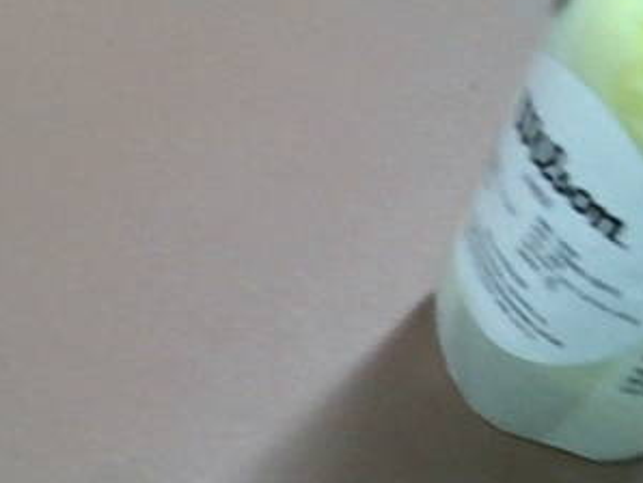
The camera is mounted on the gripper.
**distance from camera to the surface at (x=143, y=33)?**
29.2 cm.

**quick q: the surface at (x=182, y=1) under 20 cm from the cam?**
No.

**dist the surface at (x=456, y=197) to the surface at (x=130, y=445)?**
13.0 cm.

